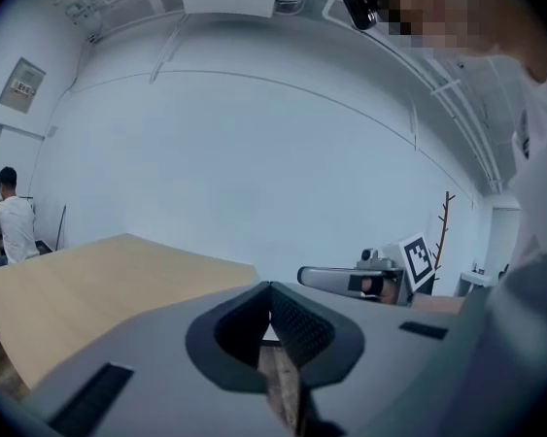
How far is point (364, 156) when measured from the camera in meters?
1.002

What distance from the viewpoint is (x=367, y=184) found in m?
1.029

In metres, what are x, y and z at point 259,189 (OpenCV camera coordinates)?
(-0.086, -0.183, 0.915)

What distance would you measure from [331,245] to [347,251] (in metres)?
0.155

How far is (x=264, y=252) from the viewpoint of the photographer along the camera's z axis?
38.18 inches

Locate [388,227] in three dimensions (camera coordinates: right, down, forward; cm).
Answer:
(100.1, 9.2, 110.7)

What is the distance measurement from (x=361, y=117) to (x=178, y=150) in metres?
1.441

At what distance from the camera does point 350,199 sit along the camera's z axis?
3.341 ft

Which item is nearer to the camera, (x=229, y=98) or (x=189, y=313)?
(x=189, y=313)

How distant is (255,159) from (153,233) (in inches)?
33.98

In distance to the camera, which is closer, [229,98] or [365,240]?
[229,98]

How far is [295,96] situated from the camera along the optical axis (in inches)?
34.27

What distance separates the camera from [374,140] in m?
1.002

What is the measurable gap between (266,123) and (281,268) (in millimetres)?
999

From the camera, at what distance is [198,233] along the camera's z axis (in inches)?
35.06

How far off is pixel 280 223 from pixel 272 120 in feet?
2.307

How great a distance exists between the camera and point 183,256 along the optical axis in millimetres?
796

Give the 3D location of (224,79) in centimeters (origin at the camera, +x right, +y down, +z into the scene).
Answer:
(-34.7, -101.8, 77.6)

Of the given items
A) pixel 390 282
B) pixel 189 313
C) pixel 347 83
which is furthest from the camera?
pixel 347 83

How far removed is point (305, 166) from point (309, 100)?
531 mm

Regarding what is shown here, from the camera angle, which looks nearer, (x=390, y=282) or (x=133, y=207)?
(x=390, y=282)

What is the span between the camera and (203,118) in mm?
799

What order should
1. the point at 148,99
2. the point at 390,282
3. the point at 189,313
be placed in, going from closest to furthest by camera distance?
the point at 189,313 → the point at 390,282 → the point at 148,99
